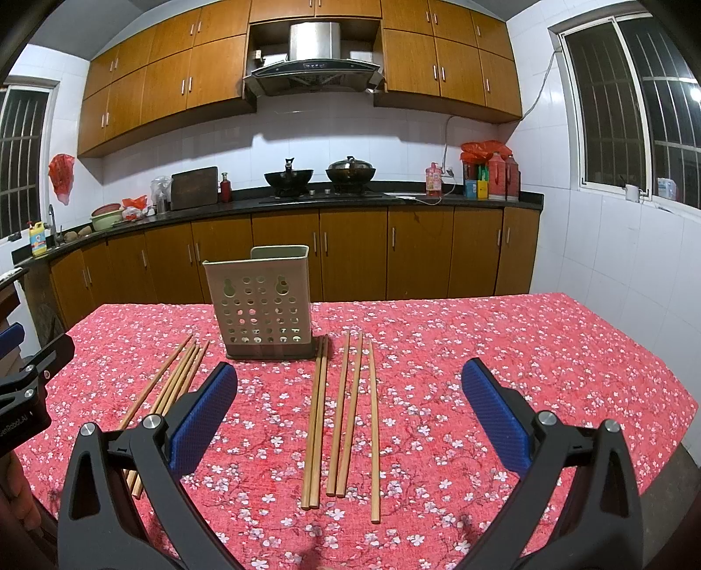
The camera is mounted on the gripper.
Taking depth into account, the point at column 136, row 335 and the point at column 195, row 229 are 117.8 cm apart.
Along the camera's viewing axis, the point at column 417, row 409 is 26.6 cm out.
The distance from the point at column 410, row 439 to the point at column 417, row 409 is 4.2 cm.
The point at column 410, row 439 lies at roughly 23.0 cm from the camera.
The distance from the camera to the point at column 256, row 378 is 31.7 cm.
